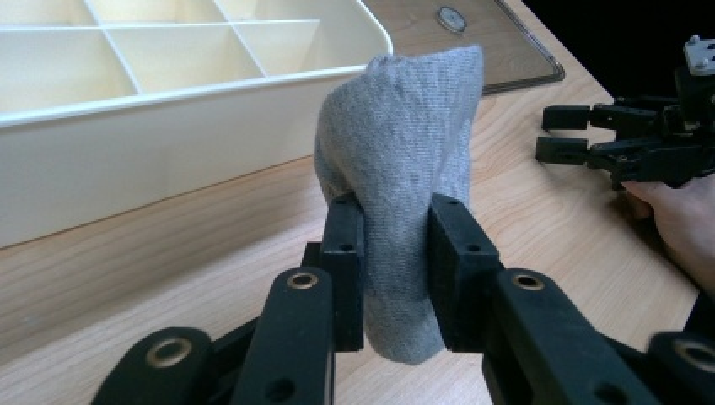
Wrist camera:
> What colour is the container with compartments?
It is cream.
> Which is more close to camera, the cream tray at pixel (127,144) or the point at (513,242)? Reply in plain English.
The cream tray at pixel (127,144), I think.
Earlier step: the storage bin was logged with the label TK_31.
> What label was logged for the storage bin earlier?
The storage bin was logged with the label TK_31.
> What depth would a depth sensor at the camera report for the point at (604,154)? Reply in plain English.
Maybe 11.4 in.
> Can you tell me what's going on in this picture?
A black gripper holds a folded grey knitted item, which looks like a sock, above a light wood-grain table beside a cream divided tray, with another black gripper and part of a hand at the right.
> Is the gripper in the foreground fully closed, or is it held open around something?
It is partly open, with its jaws closed around a piece of fabric.
